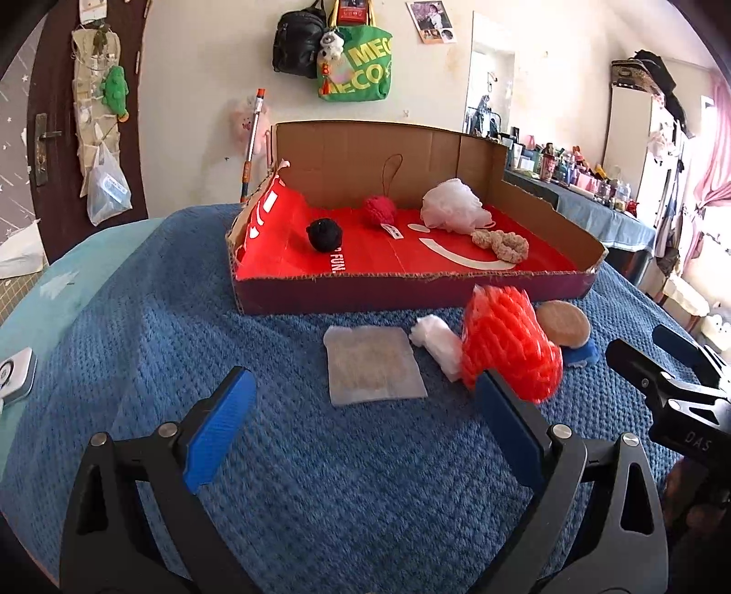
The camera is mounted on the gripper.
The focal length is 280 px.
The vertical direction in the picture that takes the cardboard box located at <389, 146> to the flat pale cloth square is down.
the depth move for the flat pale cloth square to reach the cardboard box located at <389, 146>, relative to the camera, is farther
